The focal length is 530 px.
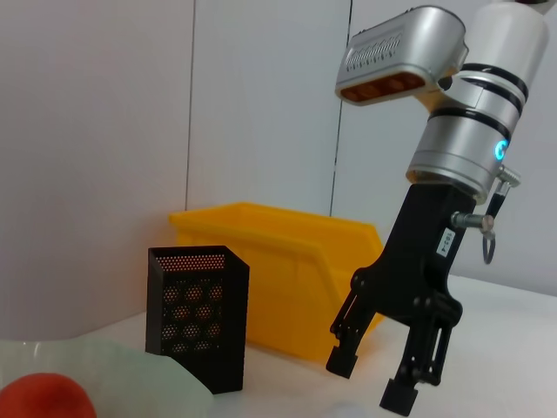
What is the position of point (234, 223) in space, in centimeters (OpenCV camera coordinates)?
(-4.8, 1.5, 66.7)

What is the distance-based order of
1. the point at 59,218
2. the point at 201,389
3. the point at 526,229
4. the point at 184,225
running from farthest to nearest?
the point at 526,229 > the point at 184,225 > the point at 59,218 > the point at 201,389

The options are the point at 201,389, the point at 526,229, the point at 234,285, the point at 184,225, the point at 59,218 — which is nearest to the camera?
the point at 201,389

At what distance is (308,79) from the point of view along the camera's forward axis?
0.856m

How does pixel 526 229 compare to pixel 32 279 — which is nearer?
pixel 32 279

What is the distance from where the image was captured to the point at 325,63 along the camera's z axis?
893 mm

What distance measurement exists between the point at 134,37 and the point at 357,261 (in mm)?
335

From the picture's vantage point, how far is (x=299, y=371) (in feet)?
1.635

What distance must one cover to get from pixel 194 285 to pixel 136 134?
0.692ft

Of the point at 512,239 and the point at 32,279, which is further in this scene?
the point at 512,239

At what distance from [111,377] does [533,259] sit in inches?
26.64

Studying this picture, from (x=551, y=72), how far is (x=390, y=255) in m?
0.591

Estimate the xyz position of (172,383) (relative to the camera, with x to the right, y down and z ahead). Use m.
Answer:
(-0.068, 0.117, 0.363)

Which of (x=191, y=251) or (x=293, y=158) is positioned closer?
(x=191, y=251)

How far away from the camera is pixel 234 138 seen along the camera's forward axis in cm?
70.8

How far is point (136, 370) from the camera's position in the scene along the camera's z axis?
0.385 meters

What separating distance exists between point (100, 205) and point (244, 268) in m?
0.184

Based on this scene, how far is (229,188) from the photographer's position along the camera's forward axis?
0.716 metres

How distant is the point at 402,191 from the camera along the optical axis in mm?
915

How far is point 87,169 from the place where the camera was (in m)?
0.510

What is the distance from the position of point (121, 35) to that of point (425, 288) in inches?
14.88

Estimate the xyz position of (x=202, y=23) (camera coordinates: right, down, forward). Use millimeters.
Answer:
(-82, -218, 621)

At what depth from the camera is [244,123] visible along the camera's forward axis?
0.723 m
